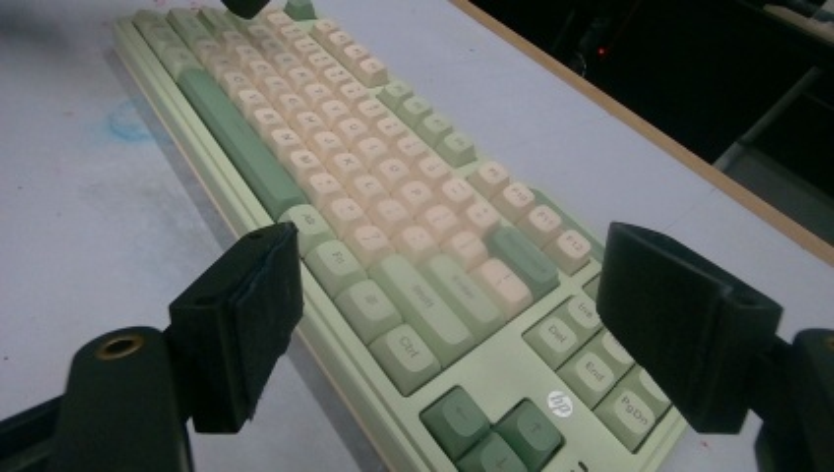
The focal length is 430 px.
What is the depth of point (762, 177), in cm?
137.6
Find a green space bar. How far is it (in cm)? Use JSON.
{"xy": [280, 193], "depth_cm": 19.1}
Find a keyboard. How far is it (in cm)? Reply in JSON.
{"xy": [488, 380], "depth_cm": 16.1}
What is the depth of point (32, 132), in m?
0.212
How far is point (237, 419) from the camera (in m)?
0.068
